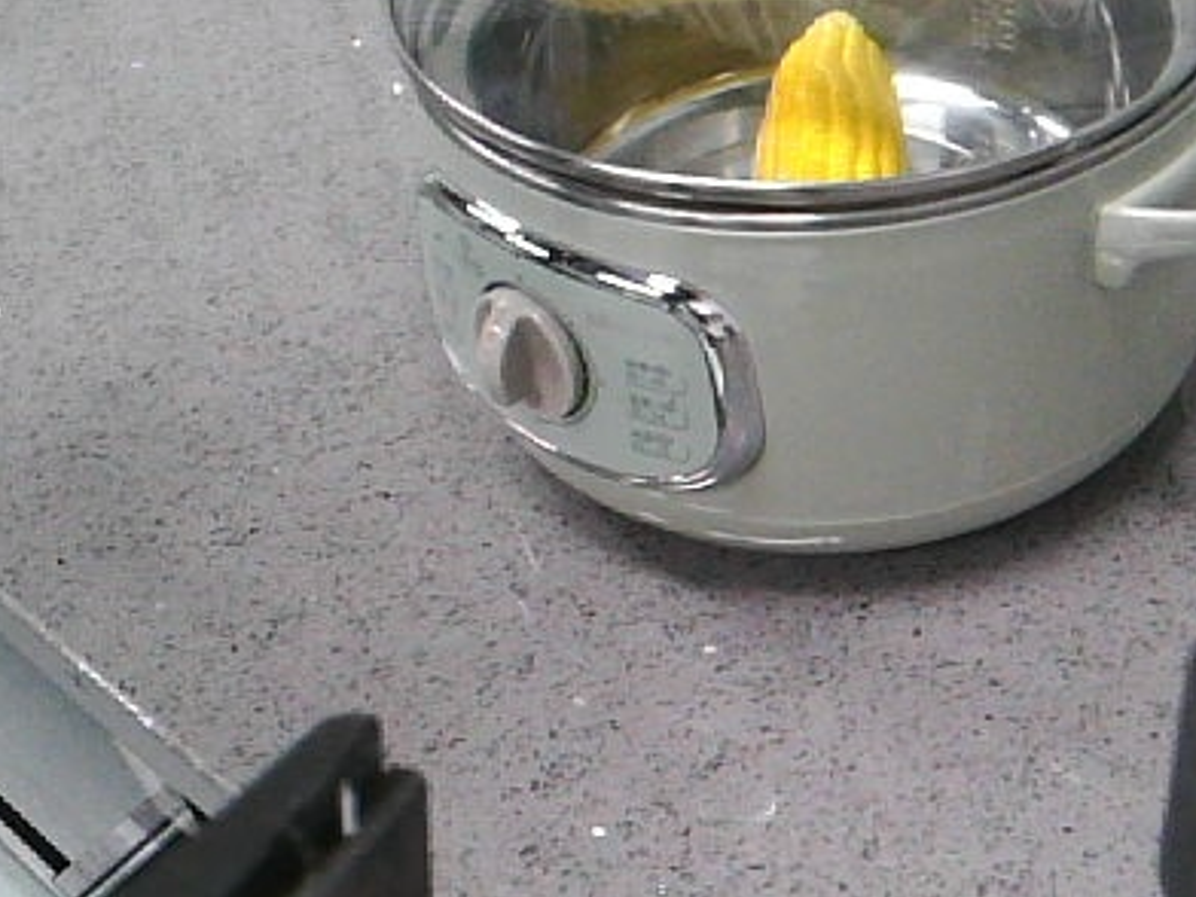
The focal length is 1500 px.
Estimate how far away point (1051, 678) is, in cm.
41.6
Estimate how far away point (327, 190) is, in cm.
62.0
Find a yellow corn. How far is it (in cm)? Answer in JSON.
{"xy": [831, 129], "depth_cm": 46.1}
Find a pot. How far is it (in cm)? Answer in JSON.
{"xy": [877, 361], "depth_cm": 37.6}
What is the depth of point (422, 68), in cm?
41.1
